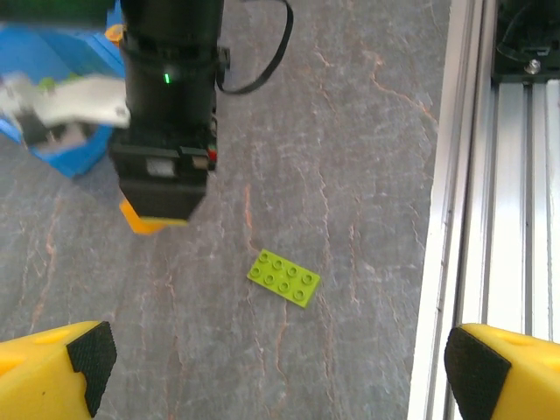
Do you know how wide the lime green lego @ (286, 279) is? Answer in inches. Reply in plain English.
That'd be about 1.2 in.

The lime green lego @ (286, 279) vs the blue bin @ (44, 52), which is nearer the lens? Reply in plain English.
That would be the lime green lego.

